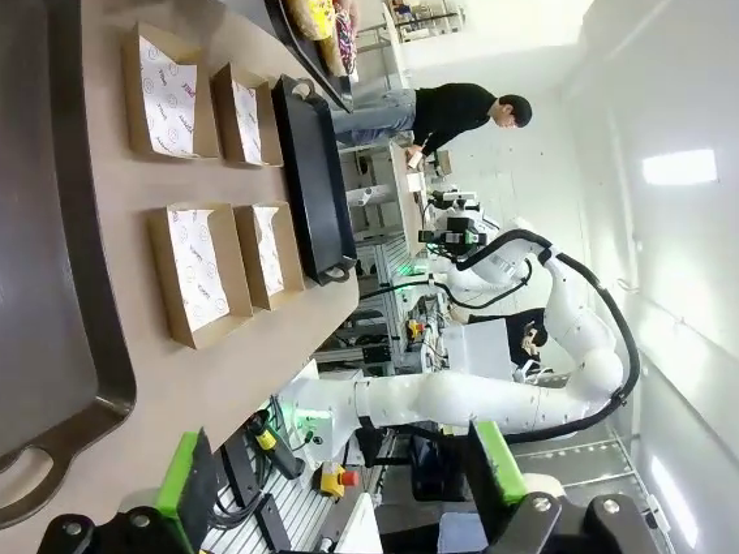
Tell me if point (501,151) is beyond 8.6 feet from the camera.
Answer: yes
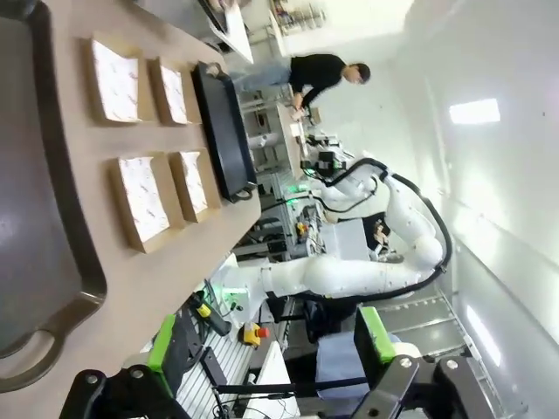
Tell me if point (305,41) is beyond 30 feet from the camera.
Answer: no
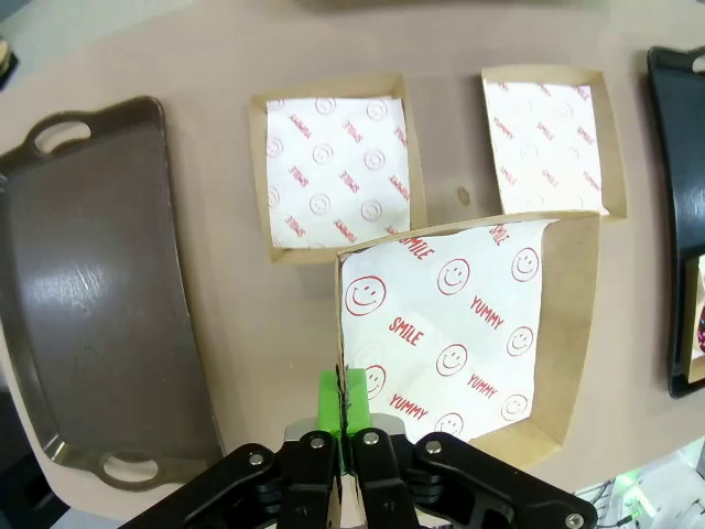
Tell me if point (235,255) is beyond 0.7 feet from the camera.
Answer: yes
